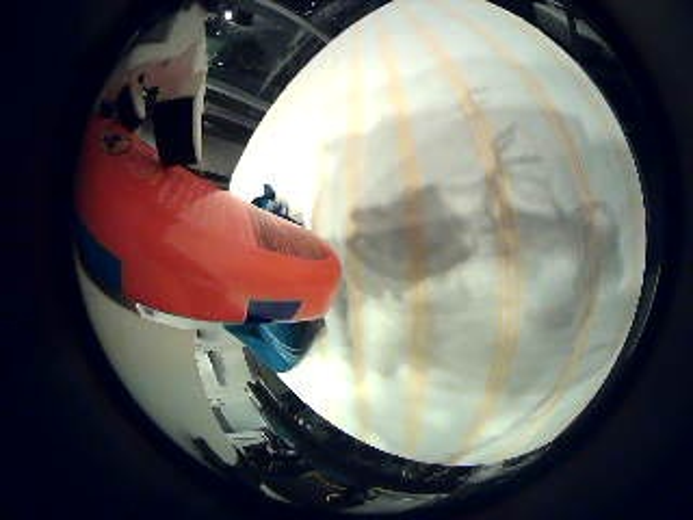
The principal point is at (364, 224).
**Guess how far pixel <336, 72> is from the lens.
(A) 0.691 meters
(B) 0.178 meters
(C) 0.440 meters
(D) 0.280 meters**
D

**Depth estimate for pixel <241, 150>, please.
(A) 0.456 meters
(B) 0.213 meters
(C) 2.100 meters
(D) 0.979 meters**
C

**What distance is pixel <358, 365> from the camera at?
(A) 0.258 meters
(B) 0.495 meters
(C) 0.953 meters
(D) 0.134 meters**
D

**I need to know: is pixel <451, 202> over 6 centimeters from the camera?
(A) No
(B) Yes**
B

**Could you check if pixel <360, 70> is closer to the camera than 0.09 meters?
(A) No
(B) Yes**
A

